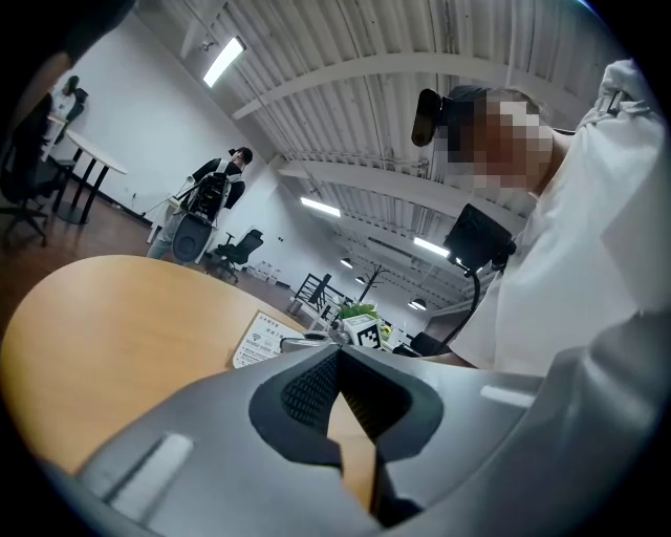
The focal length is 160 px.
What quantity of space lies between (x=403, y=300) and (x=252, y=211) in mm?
5073

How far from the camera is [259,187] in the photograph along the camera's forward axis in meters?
3.381

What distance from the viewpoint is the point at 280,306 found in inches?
136.75

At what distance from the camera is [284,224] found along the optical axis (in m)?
4.737

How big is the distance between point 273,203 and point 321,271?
9.215ft

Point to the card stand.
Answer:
(262, 339)

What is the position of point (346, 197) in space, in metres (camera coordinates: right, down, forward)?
(0.254, -1.743, 3.815)

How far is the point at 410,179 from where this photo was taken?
2137 mm

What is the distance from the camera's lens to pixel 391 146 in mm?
1868

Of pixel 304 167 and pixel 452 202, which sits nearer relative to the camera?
pixel 452 202

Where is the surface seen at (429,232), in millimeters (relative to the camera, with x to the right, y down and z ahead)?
(2023, -743, 3124)

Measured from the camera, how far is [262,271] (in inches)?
186.38

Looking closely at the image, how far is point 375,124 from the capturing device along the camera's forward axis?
164.7cm

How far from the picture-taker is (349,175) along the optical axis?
8.543 feet

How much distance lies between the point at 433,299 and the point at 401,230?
104.65 inches

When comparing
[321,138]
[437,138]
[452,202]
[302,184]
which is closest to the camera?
[437,138]

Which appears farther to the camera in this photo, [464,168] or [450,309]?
[450,309]

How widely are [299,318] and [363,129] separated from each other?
12.438ft
